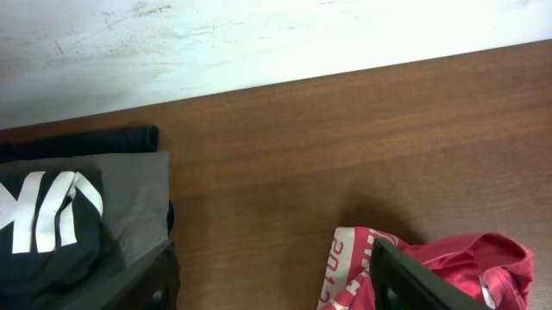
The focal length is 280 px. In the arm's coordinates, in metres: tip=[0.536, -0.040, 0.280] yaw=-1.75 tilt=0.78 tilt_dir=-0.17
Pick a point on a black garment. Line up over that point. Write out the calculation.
Black garment: at (127, 140)
Where the gripper would land: (277, 251)
Gap right in the image: about -0.213 m
Gap up in the image: about 0.145 m
Image right, in the arm's axes = (cos(yaw), sin(yaw)) = (cos(-1.75), sin(-1.75)) = (-0.178, -0.984)
Image up, in the arm's axes = (-sin(yaw), cos(yaw)) = (0.984, -0.178)
Move = gap right * image right + gap up * image up = -0.213 * (-0.178, -0.984) + 0.145 * (0.984, -0.178) = (0.181, 0.184) m
New position = tip + move = (0.536, -0.040) + (0.181, 0.184) = (0.717, 0.144) m
Distance to move = sqrt(0.181^2 + 0.184^2) = 0.258 m
Lined up before moving (within 0.02 m)? 0.258 >= 0.02, so no
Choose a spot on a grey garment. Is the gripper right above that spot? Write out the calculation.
Grey garment: at (134, 172)
Where the gripper would land: (277, 251)
Gap right in the image: about -0.166 m
Gap up in the image: about 0.086 m
Image right, in the arm's axes = (cos(yaw), sin(yaw)) = (cos(-1.75), sin(-1.75)) = (-0.178, -0.984)
Image up, in the arm's axes = (-sin(yaw), cos(yaw)) = (0.984, -0.178)
Move = gap right * image right + gap up * image up = -0.166 * (-0.178, -0.984) + 0.086 * (0.984, -0.178) = (0.114, 0.148) m
New position = tip + move = (0.536, -0.040) + (0.114, 0.148) = (0.650, 0.108) m
Distance to move = sqrt(0.114^2 + 0.148^2) = 0.187 m
Lined up (within 0.02 m)? 0.187 >= 0.02, so no
